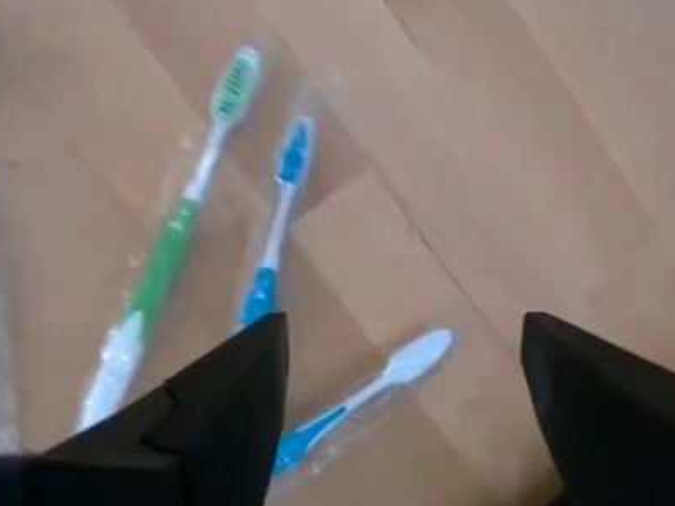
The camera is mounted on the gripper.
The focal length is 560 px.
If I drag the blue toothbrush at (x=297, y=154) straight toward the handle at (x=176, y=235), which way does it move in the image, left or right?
Left.
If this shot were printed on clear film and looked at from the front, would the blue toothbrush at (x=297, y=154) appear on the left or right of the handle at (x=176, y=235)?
Right.
